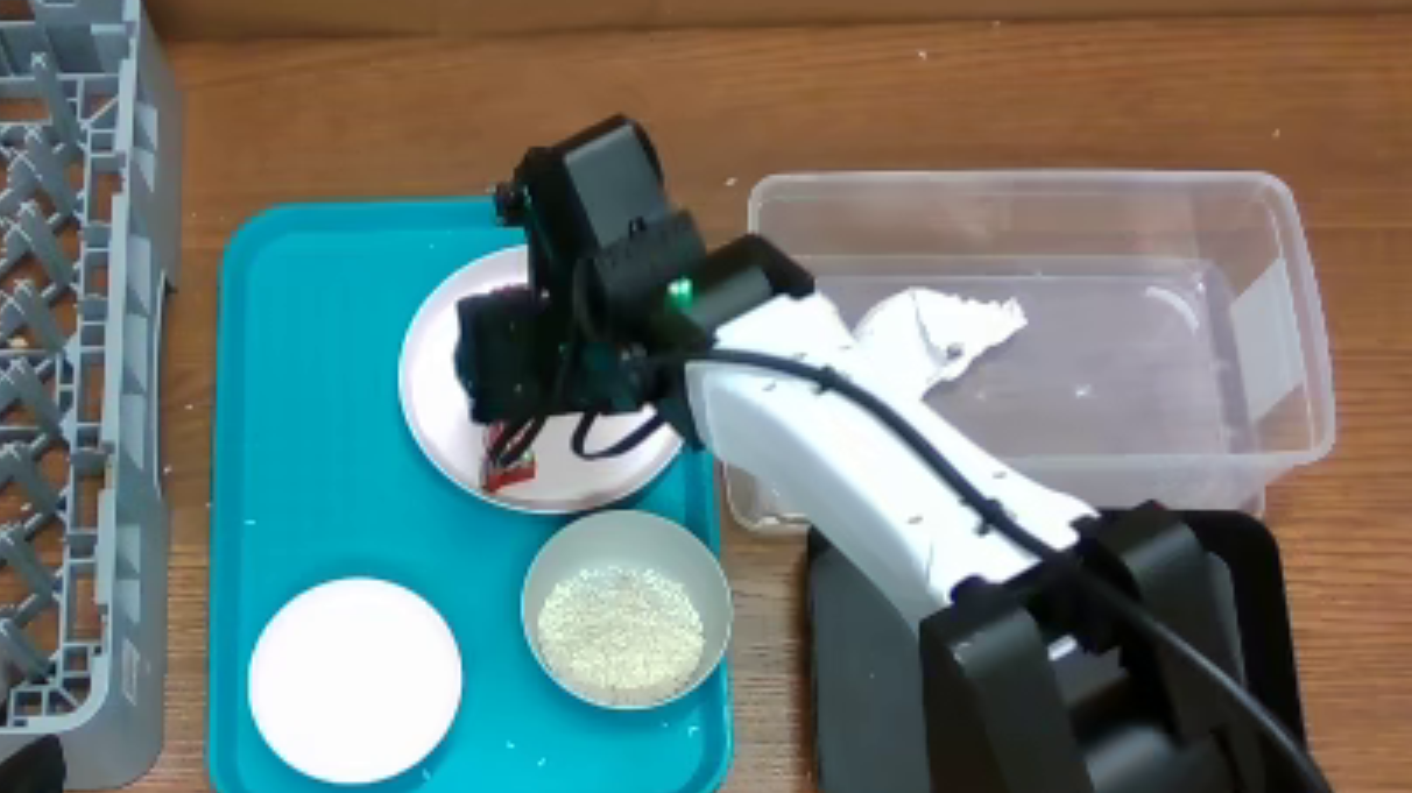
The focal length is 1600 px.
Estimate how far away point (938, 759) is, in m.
0.548
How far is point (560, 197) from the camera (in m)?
0.722
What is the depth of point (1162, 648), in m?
0.512
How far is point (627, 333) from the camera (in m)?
0.674
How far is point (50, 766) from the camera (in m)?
0.456
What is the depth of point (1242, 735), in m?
0.528
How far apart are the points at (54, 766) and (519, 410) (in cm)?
41.7
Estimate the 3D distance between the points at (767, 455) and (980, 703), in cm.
16.0
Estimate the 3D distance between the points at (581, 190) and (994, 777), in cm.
32.4
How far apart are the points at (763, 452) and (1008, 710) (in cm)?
16.3
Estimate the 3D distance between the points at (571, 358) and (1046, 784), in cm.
35.2
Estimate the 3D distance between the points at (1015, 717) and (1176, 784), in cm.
7.0
